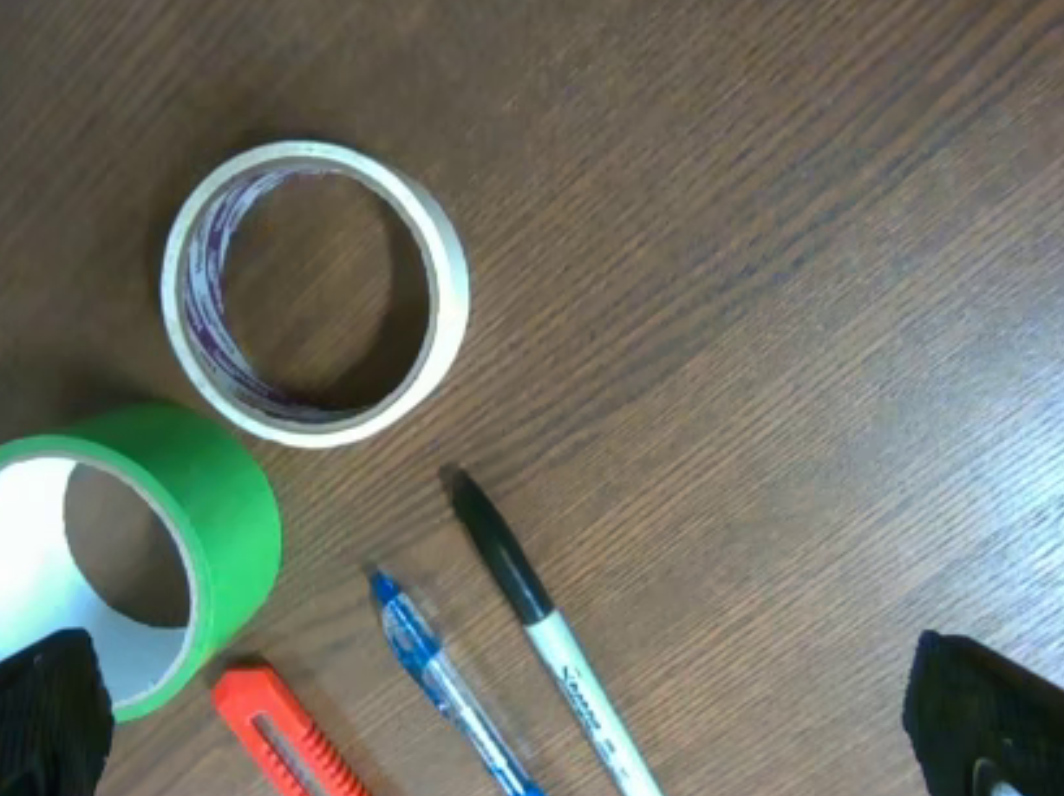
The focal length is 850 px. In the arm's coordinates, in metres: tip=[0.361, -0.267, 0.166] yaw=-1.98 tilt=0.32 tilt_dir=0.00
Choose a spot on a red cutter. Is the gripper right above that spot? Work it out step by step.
Red cutter: at (253, 701)
Spot straight below the gripper: (591, 401)
Offset right in the image ≈ -0.114 m
Offset up in the image ≈ -0.106 m
Image right, in the arm's axes = (cos(yaw), sin(yaw)) = (cos(-1.98), sin(-1.98)) = (-0.398, -0.917)
Image up, in the arm's axes = (-sin(yaw), cos(yaw)) = (0.917, -0.398)
Move = offset right · image right + offset up · image up = -0.114 · (-0.398, -0.917) + (-0.106) · (0.917, -0.398) = (-0.052, 0.147) m
New position = tip + move = (0.361, -0.267) + (-0.052, 0.147) = (0.309, -0.120) m
Distance to move = √((-0.052)² + 0.147²) = 0.156 m
Lined up (within 0.02 m)? 0.156 ≥ 0.02, so no
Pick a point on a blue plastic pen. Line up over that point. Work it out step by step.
Blue plastic pen: at (414, 643)
Spot straight below the gripper: (591, 401)
Offset right in the image ≈ -0.057 m
Offset up in the image ≈ -0.082 m
Image right, in the arm's axes = (cos(yaw), sin(yaw)) = (cos(-1.98), sin(-1.98)) = (-0.398, -0.917)
Image up, in the arm's axes = (-sin(yaw), cos(yaw)) = (0.917, -0.398)
Move = offset right · image right + offset up · image up = -0.057 · (-0.398, -0.917) + (-0.082) · (0.917, -0.398) = (-0.053, 0.085) m
New position = tip + move = (0.361, -0.267) + (-0.053, 0.085) = (0.308, -0.182) m
Distance to move = √((-0.053)² + 0.085²) = 0.100 m
Already lined up (within 0.02 m)? 0.100 ≥ 0.02, so no
